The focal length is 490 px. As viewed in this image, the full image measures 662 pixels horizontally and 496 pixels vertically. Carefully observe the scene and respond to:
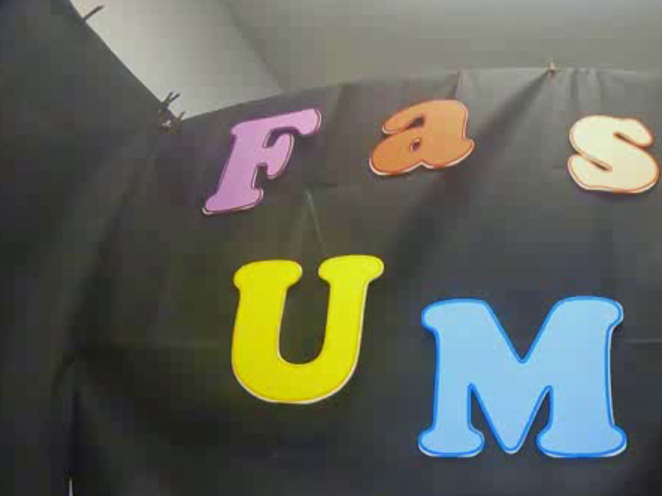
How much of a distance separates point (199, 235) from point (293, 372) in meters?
0.456

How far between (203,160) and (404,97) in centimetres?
52.2

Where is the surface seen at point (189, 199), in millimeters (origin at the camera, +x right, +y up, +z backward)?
(-366, 155, -1197)

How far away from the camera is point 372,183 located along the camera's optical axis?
1022mm

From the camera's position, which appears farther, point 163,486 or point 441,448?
point 163,486

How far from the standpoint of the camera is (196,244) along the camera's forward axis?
1110 mm

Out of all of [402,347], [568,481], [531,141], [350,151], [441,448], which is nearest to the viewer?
[568,481]

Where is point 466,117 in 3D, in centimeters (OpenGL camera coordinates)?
(26.3, 33.6, -102.6)

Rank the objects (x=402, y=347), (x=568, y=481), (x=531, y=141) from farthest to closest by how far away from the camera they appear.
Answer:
(x=531, y=141) > (x=402, y=347) > (x=568, y=481)

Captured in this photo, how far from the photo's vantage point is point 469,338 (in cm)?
77.3

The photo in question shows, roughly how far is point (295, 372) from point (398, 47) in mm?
1840

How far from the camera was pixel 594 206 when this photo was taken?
804 mm

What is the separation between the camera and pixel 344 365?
2.756 feet

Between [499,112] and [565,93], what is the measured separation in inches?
6.33

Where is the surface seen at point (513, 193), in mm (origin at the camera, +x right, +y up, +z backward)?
(330, 125, -880)

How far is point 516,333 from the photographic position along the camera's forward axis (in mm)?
746

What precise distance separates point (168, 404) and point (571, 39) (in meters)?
1.962

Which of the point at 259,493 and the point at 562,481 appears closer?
the point at 562,481

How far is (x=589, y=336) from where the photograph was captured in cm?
69.0

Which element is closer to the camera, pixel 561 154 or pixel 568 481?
pixel 568 481

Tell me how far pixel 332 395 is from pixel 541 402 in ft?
1.186

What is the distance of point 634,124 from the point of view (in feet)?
2.849

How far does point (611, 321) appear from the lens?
0.685 meters
